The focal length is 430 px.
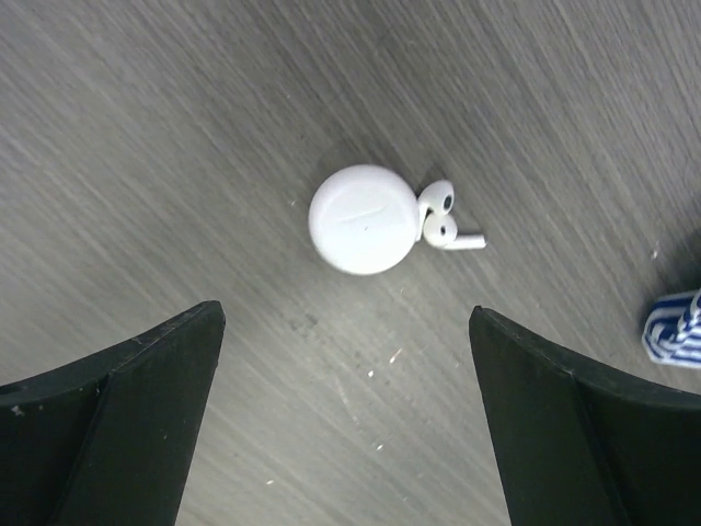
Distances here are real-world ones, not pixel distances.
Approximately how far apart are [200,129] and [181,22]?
4.1 cm

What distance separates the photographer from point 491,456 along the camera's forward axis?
10.48 inches

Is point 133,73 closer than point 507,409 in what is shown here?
No

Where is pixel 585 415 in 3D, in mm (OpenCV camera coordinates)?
(42, 27, 77)

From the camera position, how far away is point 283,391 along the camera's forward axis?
0.240 meters

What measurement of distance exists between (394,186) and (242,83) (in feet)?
0.251

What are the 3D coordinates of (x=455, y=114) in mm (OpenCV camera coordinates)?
(45, -65, 186)

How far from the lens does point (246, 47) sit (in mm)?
173

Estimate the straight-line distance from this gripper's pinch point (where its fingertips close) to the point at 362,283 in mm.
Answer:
67

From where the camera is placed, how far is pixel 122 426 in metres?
0.084

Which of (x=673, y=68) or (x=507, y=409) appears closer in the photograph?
(x=507, y=409)

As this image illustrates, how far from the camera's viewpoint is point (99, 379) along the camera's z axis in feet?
0.264

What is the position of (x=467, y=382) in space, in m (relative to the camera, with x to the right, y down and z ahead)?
(0.066, 0.067, 0.243)

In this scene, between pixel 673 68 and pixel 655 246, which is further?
pixel 655 246

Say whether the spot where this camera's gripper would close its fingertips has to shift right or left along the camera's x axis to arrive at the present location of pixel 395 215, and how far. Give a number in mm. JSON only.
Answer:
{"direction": "right", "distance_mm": 22}

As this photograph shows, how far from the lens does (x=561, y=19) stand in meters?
0.173

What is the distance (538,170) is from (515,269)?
0.163ft

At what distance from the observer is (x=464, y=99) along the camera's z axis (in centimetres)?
18.4

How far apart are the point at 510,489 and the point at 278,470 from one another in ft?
0.612

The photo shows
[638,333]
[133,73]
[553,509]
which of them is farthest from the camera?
[638,333]

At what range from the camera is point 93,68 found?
0.173 meters

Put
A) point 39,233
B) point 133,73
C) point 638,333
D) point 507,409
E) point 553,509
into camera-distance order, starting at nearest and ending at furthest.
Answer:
point 553,509, point 507,409, point 133,73, point 39,233, point 638,333

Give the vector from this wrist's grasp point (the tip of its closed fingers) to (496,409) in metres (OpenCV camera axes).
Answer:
(0.044, 0.024, -0.027)

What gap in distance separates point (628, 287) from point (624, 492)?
0.615ft

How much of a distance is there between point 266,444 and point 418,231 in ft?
0.516

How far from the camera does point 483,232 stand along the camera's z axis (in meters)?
0.208

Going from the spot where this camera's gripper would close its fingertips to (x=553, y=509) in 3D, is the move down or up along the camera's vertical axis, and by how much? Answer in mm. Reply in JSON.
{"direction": "down", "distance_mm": 34}
